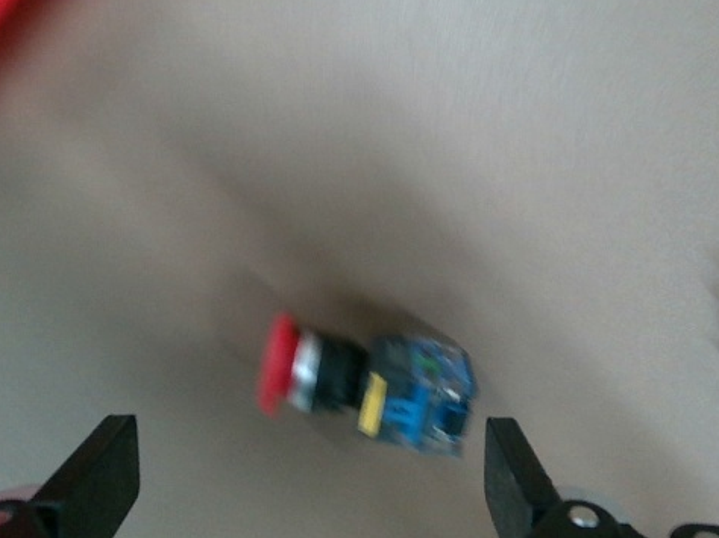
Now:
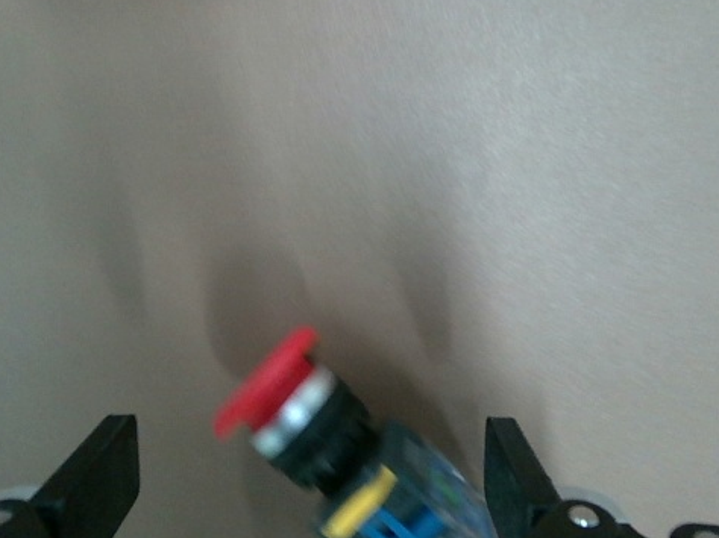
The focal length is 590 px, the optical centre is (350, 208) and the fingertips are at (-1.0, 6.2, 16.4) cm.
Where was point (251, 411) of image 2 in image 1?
[275, 387]
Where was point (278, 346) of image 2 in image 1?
[267, 336]
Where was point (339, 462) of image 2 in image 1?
[348, 386]
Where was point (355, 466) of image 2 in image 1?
[358, 382]
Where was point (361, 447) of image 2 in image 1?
[355, 368]
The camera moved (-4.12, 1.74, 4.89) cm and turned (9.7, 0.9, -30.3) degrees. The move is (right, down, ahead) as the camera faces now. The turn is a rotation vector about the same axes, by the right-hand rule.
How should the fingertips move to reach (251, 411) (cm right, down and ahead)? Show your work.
In image 1: (275, 387)
Lens distortion: small
With the camera's turn undone = (275, 387) rotated by (-9.7, -0.9, 30.3) degrees = (149, 428)
Disparity in x = 149 - 251 = -102 px
Pixels from centre = 149 - 350 = -201 px
Depth = (focal length × move right - pixels from centre × move ahead) / disparity = (590 × (-4.12) - (-201) × 4.89) / (-102) = (-2430.8 - (-982.89)) / (-102) = -1447.91 / (-102) = 14.2 cm
Right of the camera = (x - centre x) × depth / focal length = (251 - 350) × 14.2 / 590 = -2.4 cm
Down from the camera = (y - centre y) × depth / focal length = (411 - 208) × 14.2 / 590 = 4.9 cm
From the fingertips = (right, down, depth) - fingertips = (-2.4, 4.9, 14.2) - (-1.0, 6.2, 16.4) = (-1.4, -1.3, -2.2) cm
Between the fingers? maybe
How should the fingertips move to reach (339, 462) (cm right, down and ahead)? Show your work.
In image 1: (348, 386)
Lens distortion: small
With the camera's turn undone = (348, 386) rotated by (-9.7, -0.9, 30.3) degrees = (216, 467)
Disparity in x = 216 - 339 = -123 px
Pixels from centre = 216 - 350 = -134 px
Depth = (focal length × move right - pixels from centre × move ahead) / disparity = (590 × (-4.12) - (-134) × 4.89) / (-123) = (-2430.8 - (-655.26)) / (-123) = -1775.54 / (-123) = 14.4 cm
Right of the camera = (x - centre x) × depth / focal length = (339 - 350) × 14.4 / 590 = -0.3 cm
Down from the camera = (y - centre y) × depth / focal length = (462 - 208) × 14.4 / 590 = 6.2 cm
From the fingertips = (right, down, depth) - fingertips = (-0.3, 6.2, 14.4) - (-1.0, 6.2, 16.4) = (0.7, 0.0, -2.0) cm
Between the fingers? yes
